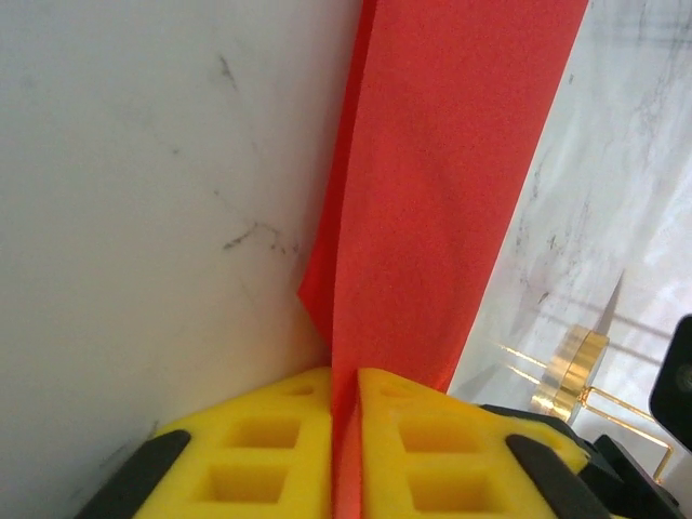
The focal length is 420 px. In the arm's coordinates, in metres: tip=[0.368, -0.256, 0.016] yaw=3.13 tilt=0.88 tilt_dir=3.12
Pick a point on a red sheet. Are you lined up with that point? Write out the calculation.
Red sheet: pixel (455, 78)
Where the gripper would land if it went straight down: (336, 381)
Offset right in the picture ≈ 0.036 m
Offset up in the picture ≈ 0.061 m
Picture right, in the arm's axes = (cos(yaw), sin(yaw)) = (cos(3.13), sin(3.13)) = (-1.000, 0.012)
Picture up, in the arm's axes = (-sin(yaw), cos(yaw)) = (-0.012, -1.000)
Move = offset right × picture right + offset up × picture up = 0.036 × (-1.000, 0.012) + 0.061 × (-0.012, -1.000) = (-0.037, -0.061) m
New position = tip + move = (0.368, -0.256) + (-0.037, -0.061) = (0.331, -0.317) m
Length of the move = √((-0.037)² + (-0.061)²) = 0.071 m
Lined up (within 0.02 m)? 0.071 ≥ 0.02, so no
